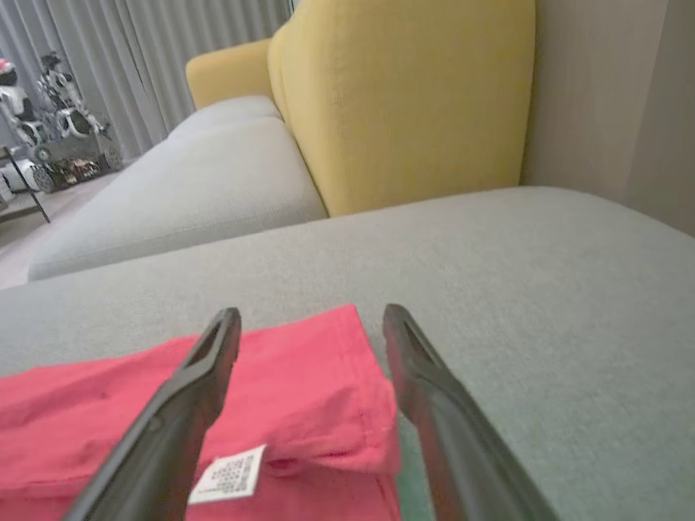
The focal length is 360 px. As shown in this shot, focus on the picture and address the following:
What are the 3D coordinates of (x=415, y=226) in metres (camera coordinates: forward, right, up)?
(0.383, 0.069, 0.034)

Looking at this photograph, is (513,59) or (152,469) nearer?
(152,469)

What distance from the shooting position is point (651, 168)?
45.7 cm

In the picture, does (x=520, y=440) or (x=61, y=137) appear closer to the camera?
(x=520, y=440)

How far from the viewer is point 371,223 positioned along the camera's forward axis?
0.408 m

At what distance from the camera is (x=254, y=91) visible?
2575 millimetres

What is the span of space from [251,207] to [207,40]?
3.287 metres

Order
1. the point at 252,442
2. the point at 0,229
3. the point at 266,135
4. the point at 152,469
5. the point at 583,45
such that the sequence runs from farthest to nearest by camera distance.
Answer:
the point at 0,229, the point at 266,135, the point at 583,45, the point at 252,442, the point at 152,469

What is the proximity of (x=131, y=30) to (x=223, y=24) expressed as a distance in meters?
0.782

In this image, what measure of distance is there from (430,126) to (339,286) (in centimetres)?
34.0

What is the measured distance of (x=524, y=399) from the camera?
0.627ft

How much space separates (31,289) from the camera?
38.5 centimetres

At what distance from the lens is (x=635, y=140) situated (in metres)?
0.443

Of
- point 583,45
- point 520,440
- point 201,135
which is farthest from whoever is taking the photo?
point 201,135

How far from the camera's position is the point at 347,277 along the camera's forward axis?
304 millimetres

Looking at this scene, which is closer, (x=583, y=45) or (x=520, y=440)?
(x=520, y=440)

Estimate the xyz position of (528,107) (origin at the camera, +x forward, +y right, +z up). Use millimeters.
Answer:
(563, 261, 221)

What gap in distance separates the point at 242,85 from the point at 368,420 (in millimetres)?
2842

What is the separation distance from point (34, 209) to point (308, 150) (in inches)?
80.94

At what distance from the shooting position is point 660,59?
403 mm

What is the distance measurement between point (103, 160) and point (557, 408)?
355.4cm

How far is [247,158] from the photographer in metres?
0.832

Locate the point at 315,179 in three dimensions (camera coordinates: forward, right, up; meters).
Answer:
(0.784, -0.071, 0.173)
